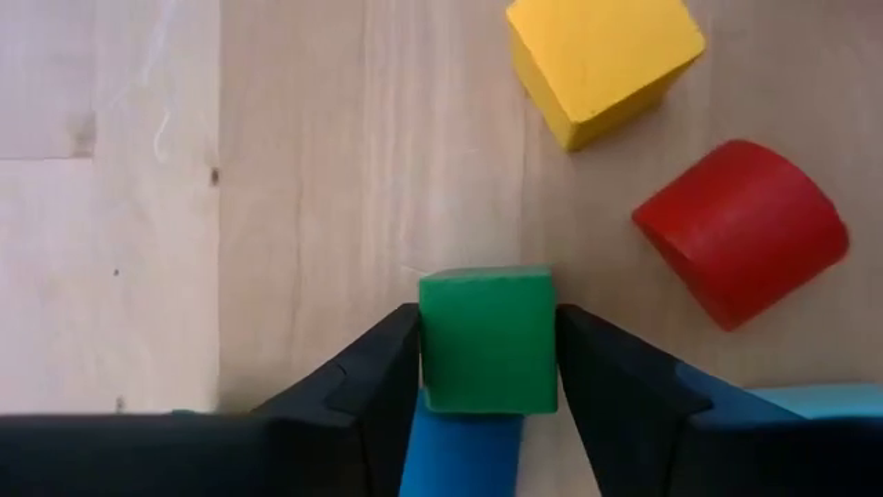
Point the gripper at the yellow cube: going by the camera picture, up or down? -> up
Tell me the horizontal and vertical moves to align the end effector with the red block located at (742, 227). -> 54 mm right; 28 mm up
